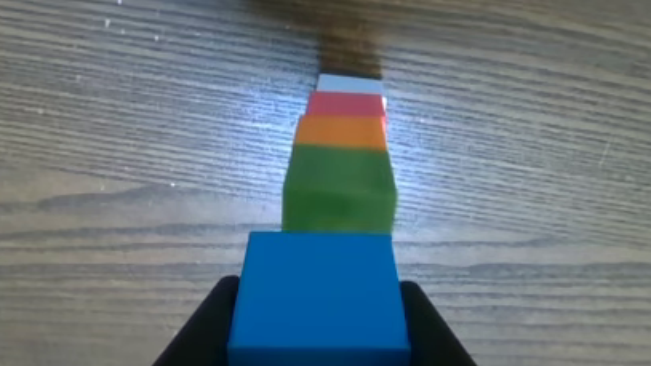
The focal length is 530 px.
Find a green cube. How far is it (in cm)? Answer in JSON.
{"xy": [338, 186], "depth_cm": 13.4}
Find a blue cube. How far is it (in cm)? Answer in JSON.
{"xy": [320, 349], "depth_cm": 7.4}
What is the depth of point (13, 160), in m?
0.234
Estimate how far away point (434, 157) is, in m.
0.223
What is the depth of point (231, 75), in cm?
21.5
